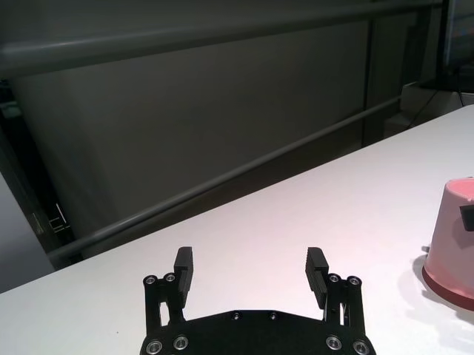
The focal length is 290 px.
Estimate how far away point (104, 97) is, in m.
0.706
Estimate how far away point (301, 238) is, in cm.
34.5
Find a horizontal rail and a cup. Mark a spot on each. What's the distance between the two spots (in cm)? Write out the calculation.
Horizontal rail: pixel (244, 166), depth ≈ 81.1 cm
Cup: pixel (451, 237), depth ≈ 23.4 cm
Offset in the image plane ≈ 16.7 cm
Depth offset = 81.1 − 23.4 = 57.7 cm
Straight-line distance = √(offset in the image plane² + depth offset²) = √(16.7² + 57.7²) = 60.1 cm
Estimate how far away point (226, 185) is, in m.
1.049
